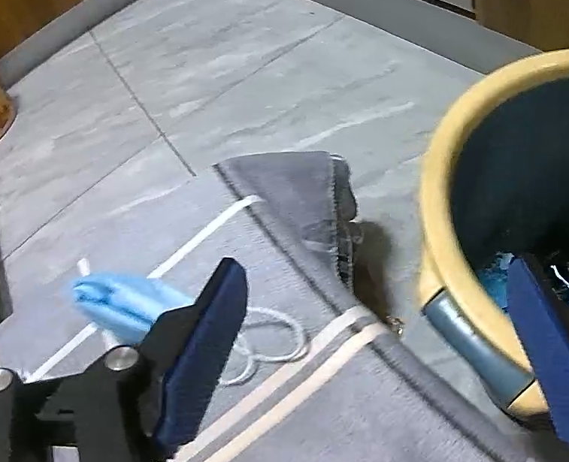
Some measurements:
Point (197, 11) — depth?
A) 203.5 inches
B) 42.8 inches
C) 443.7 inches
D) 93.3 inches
B
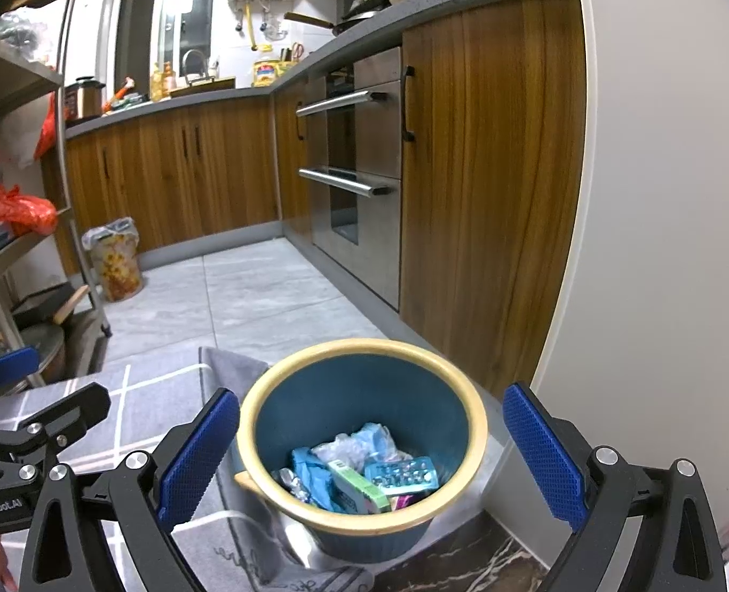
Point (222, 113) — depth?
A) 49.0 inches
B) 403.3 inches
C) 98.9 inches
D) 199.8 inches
A
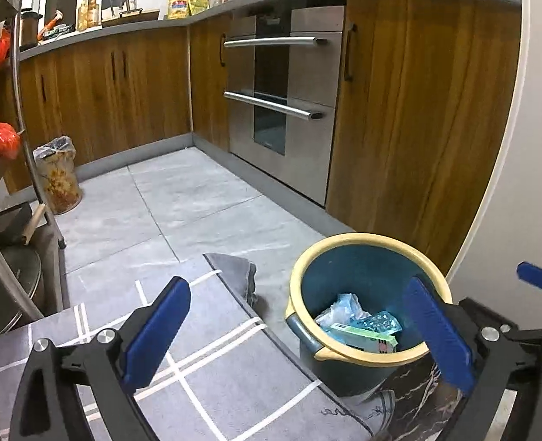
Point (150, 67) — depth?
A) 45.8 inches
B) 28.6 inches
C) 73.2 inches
A
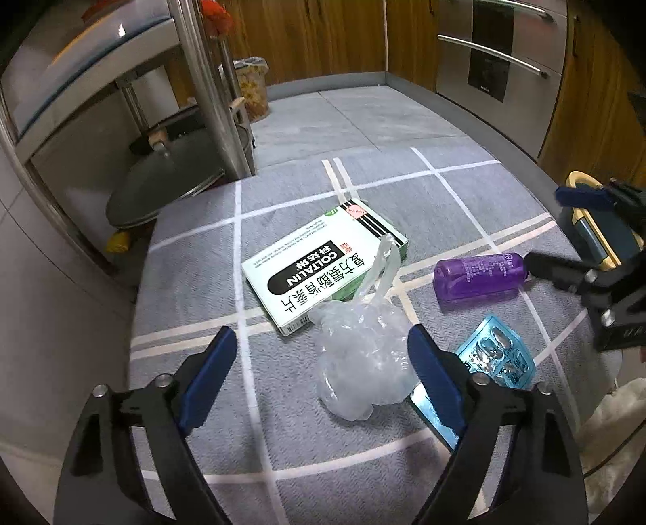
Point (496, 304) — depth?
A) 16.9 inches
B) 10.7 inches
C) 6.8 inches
C
